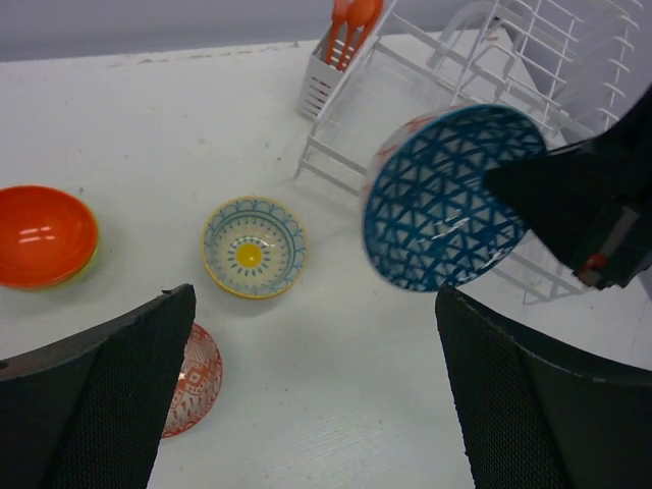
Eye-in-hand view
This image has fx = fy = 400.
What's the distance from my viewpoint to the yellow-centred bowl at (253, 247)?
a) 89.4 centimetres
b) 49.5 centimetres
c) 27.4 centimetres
b
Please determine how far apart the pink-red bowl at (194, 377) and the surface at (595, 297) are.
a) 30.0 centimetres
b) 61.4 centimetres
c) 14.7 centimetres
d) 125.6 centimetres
b
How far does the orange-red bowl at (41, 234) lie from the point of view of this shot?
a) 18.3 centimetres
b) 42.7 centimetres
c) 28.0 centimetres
b
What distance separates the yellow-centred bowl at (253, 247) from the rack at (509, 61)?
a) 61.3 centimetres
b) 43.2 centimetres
a
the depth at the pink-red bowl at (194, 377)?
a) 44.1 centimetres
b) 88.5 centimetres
a
